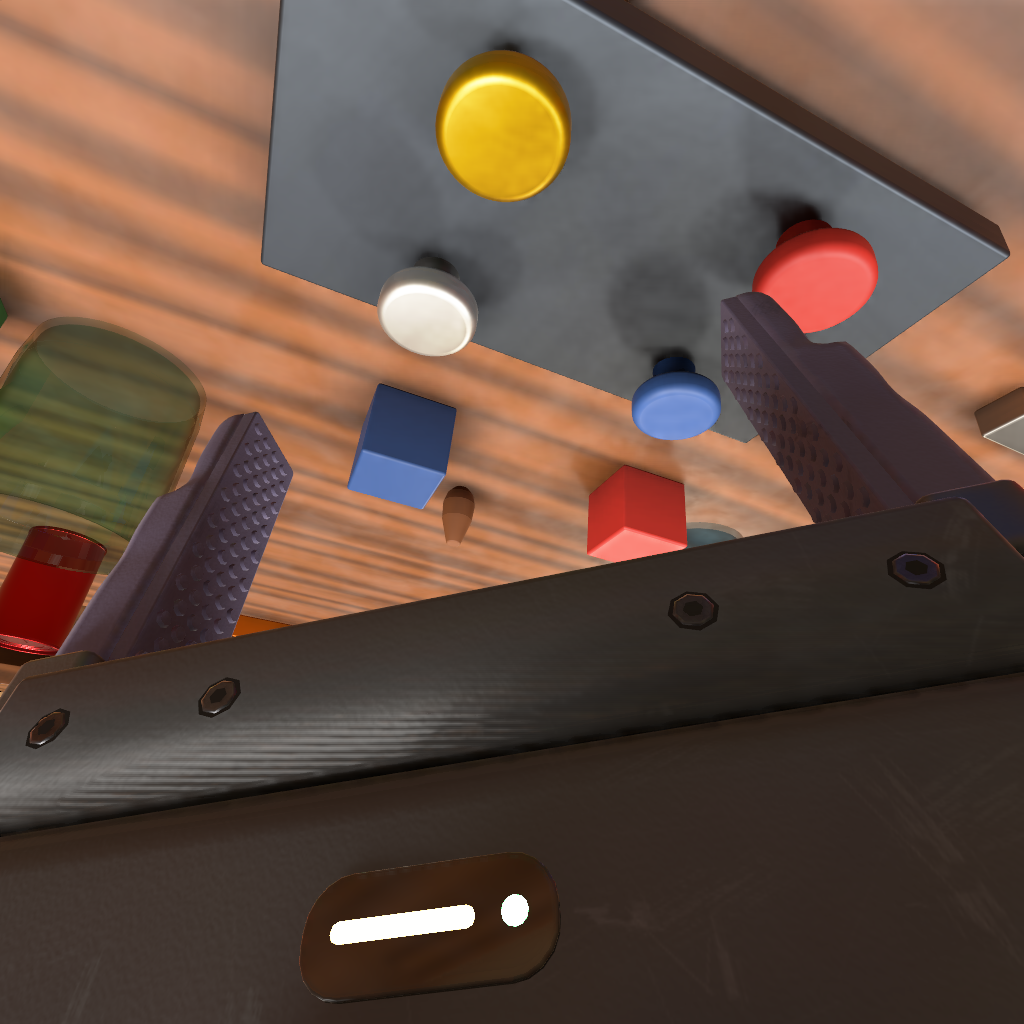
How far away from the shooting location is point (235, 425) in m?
0.14

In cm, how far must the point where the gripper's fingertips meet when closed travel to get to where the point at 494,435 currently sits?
25.4

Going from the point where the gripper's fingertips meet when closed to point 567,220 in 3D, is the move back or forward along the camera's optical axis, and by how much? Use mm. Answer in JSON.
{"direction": "forward", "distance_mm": 80}

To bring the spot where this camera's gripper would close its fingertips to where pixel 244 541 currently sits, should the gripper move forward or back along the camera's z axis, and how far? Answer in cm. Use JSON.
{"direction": "back", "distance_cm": 1.9}

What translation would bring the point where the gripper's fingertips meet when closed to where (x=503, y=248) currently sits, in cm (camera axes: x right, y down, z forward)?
(0.2, -7.5, 9.4)

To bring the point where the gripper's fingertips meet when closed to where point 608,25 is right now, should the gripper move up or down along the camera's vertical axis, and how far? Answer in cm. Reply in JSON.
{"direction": "up", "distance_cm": 11.0}

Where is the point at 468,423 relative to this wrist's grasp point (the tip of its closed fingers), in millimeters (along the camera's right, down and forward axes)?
(-22, -28, 244)

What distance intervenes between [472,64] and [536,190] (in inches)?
1.47

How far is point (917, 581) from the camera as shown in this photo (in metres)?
0.06

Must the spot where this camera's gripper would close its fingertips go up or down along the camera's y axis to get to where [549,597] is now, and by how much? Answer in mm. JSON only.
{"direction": "down", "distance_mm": 38}

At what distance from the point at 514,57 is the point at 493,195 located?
0.04 metres

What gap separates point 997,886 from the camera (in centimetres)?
3.8

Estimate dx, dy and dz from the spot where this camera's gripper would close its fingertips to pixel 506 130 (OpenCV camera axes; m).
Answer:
(0.004, -0.080, 0.026)

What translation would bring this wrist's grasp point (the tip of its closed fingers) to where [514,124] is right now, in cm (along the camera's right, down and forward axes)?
(0.6, -8.1, 2.4)

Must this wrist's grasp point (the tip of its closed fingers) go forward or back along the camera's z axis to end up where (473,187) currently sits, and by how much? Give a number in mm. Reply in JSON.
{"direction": "forward", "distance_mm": 42}

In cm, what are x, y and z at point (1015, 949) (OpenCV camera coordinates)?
(2.9, 2.6, 3.6)

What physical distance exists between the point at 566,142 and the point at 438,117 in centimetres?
3.7

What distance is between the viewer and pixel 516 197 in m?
0.19

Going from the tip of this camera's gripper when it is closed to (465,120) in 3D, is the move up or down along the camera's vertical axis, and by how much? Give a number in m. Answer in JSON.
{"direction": "up", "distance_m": 0.082}

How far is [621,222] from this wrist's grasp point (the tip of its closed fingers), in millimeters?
121
